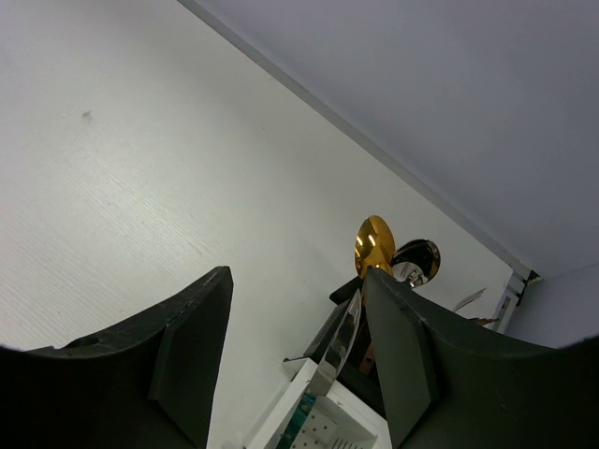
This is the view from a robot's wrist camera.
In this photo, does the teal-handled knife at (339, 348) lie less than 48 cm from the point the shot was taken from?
Yes.
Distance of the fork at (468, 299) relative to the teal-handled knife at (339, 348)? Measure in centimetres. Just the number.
31.7
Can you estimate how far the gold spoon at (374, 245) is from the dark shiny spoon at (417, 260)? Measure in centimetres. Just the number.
4.2
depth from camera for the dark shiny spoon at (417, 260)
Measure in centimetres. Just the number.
31.7
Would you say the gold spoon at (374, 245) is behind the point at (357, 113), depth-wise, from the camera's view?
No.
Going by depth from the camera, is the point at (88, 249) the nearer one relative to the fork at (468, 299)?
Yes.
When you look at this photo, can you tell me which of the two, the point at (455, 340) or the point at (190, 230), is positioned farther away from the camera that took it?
point at (190, 230)
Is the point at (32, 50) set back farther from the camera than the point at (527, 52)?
Yes.
